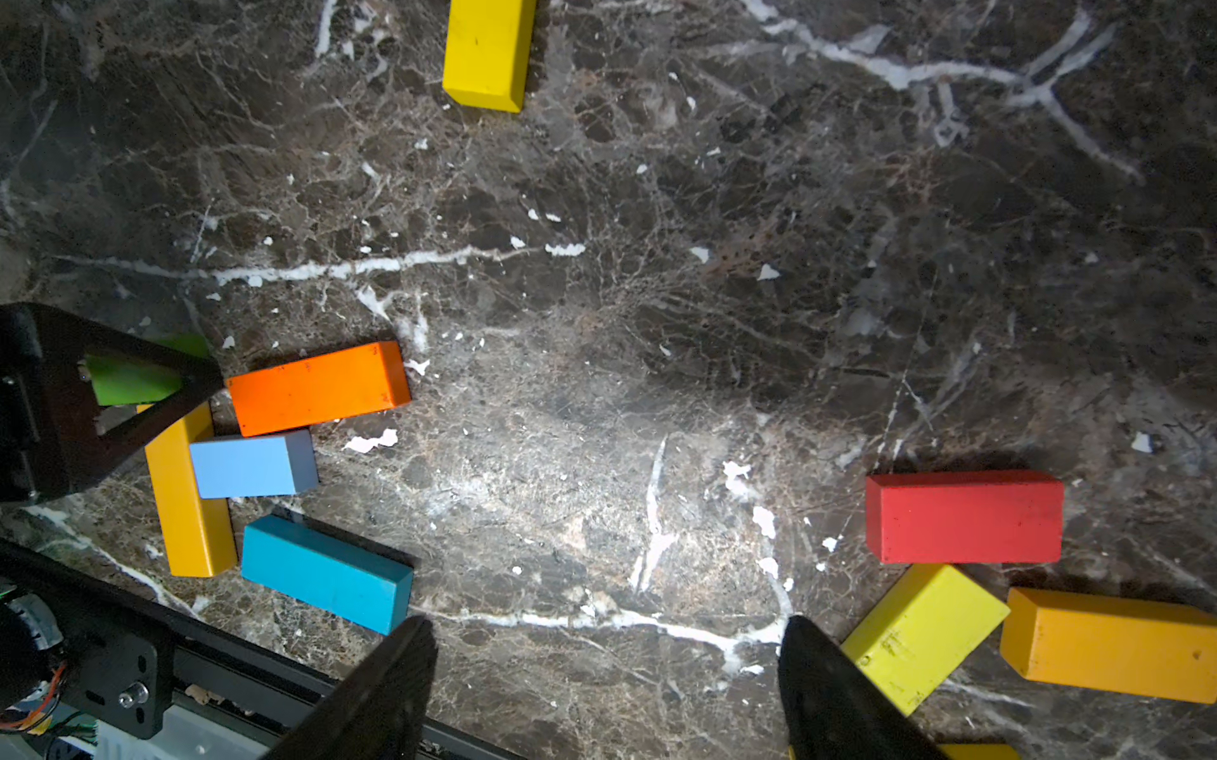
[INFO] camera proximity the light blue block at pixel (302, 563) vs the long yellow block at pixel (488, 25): long yellow block
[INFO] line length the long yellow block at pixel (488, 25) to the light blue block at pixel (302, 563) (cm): 24.9
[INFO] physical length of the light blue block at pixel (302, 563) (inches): 3.7
